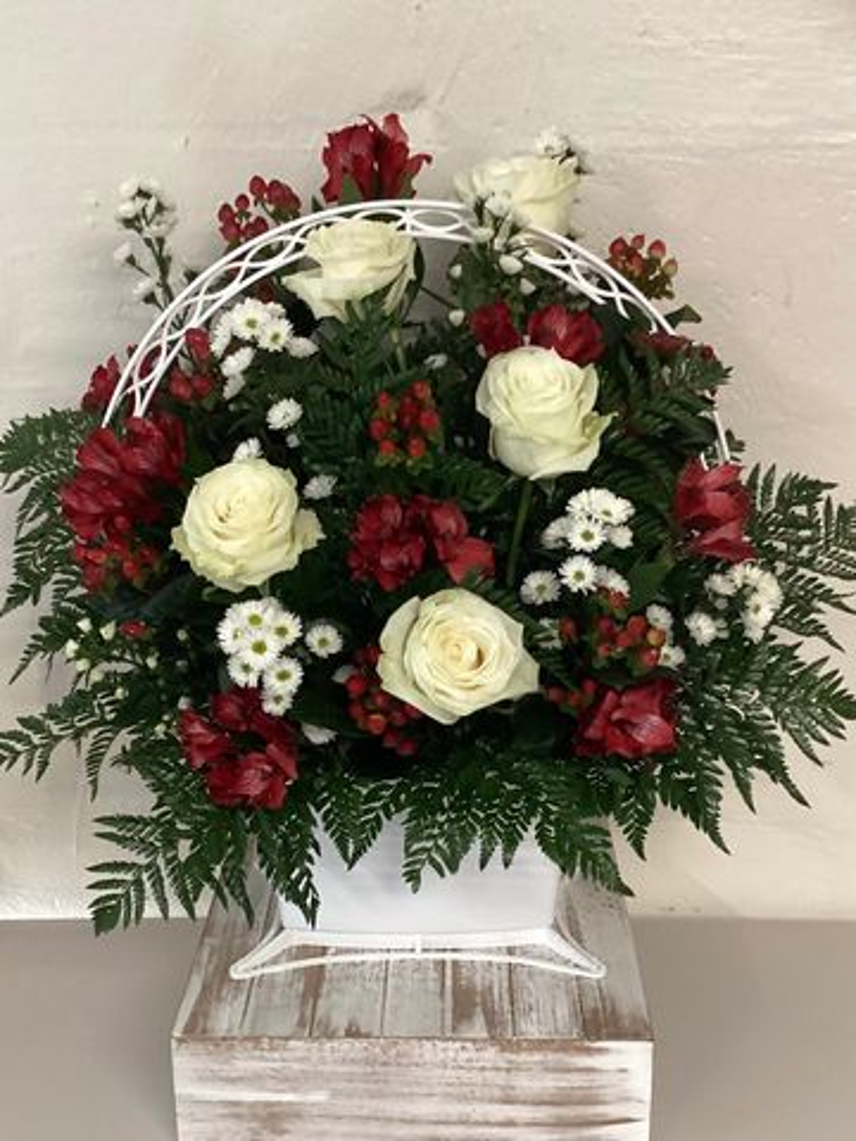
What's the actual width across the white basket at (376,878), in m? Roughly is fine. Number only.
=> 0.3
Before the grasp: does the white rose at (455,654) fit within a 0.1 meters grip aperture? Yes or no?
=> yes
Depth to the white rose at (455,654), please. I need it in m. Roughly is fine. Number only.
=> 1.2
